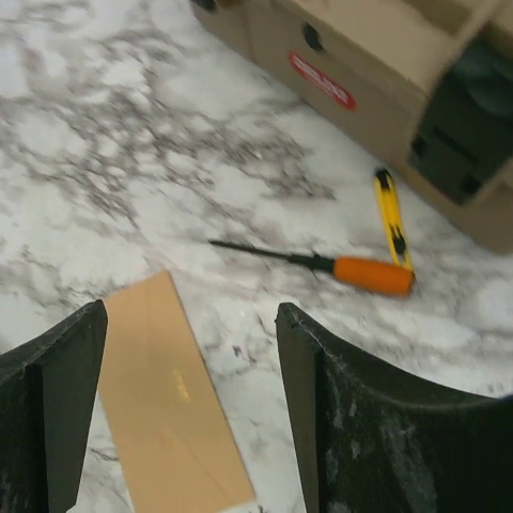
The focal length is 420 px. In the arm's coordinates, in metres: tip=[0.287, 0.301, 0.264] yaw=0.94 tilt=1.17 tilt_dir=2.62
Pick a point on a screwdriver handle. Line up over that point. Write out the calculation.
Screwdriver handle: at (370, 275)
Where the gripper would land: (272, 355)
Gap right in the picture ≈ 0.090 m
Gap up in the picture ≈ 0.062 m
Picture right, in the arm's axes = (cos(yaw), sin(yaw)) = (cos(0.94), sin(0.94)) = (0.590, 0.808)
Picture up, in the arm's axes = (-sin(yaw), cos(yaw)) = (-0.808, 0.590)
Move = gap right · picture right + gap up · picture up = 0.090 · (0.590, 0.808) + 0.062 · (-0.808, 0.590) = (0.003, 0.109) m
New position = tip + move = (0.287, 0.301) + (0.003, 0.109) = (0.290, 0.410) m
Length of the move = √(0.003² + 0.109²) = 0.109 m
Lined up to begin with (within 0.02 m)? 0.109 ≥ 0.02, so no
